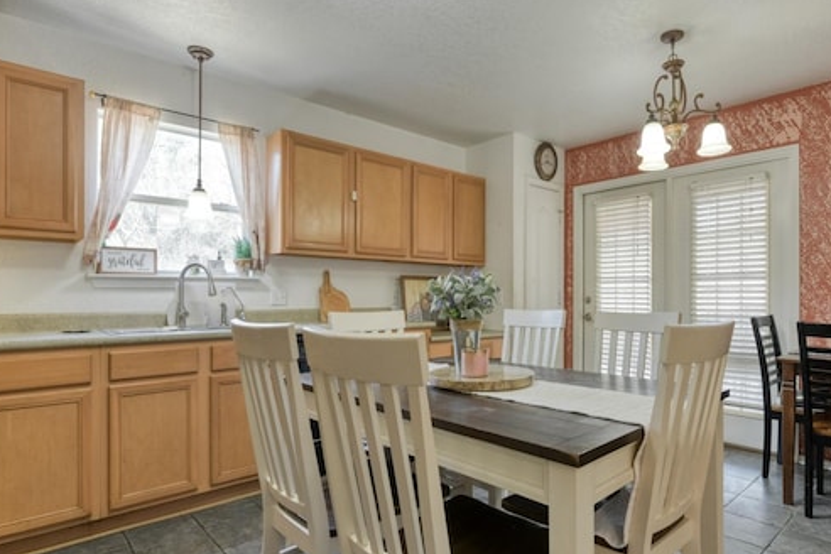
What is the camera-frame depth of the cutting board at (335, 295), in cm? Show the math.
Edge pixels: (325, 269), (325, 322)
Real size across the line of sight ≈ 38.8 cm
Size in pixels = 322 - 269 = 53 px
Focal length ≈ 500 px
Distance from the camera = focal length · real size / size in pixels = 500 · 38.8 / 53 = 366.0 cm
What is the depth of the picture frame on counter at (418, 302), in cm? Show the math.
Edge pixels: (416, 275), (416, 323)
Real size across the line of sight ≈ 40.3 cm
Size in pixels = 323 - 275 = 48 px
Distance from the camera = focal length · real size / size in pixels = 500 · 40.3 / 48 = 419.8 cm
